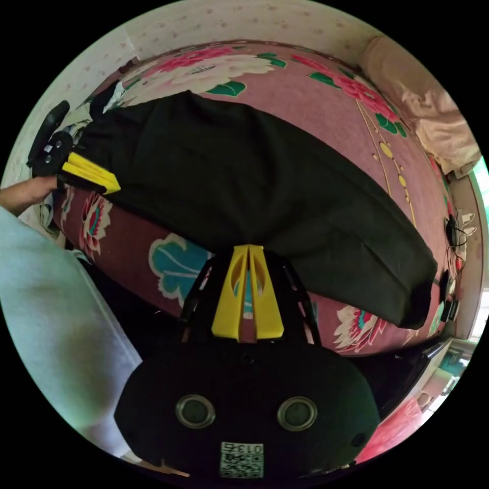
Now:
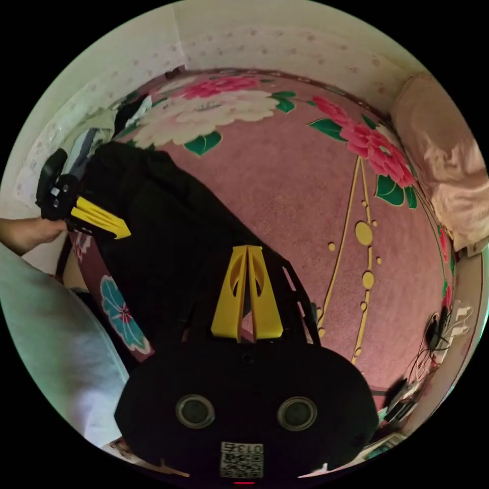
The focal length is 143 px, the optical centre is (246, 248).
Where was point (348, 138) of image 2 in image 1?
[341, 86]
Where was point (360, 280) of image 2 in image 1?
[397, 180]
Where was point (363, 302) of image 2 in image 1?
[406, 196]
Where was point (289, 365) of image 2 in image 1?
on the gripper
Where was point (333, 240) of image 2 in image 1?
[373, 153]
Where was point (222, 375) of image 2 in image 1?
on the gripper
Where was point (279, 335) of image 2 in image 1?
on the gripper
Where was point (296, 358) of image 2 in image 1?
on the gripper
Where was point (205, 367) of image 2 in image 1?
on the gripper
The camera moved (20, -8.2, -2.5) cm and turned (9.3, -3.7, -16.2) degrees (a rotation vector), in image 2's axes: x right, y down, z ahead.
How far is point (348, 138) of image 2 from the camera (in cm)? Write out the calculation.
Match in image 1: (341, 86)
Lens distortion: too large to triangulate
Estimated depth ~ 34.5 cm
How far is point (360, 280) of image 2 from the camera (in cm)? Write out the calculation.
Match in image 1: (397, 180)
Lens distortion: too large to triangulate
Estimated depth ~ 21.7 cm
